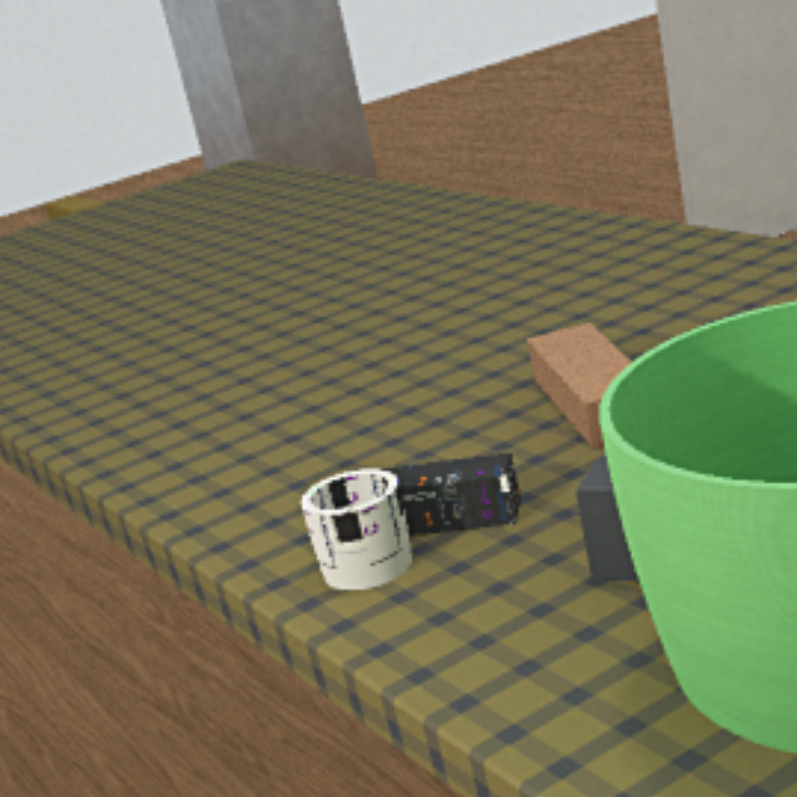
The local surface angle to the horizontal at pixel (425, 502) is 89°.
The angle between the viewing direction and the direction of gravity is 70°.
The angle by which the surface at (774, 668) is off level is 82°.
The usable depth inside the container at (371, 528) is 0.036 metres.
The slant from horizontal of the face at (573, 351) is 0°.
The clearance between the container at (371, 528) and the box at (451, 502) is 0.005 metres.
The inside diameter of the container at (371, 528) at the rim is 0.038 metres.
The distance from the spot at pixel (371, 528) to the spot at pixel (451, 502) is 0.058 metres.
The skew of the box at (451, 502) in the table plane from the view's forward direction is 75°.
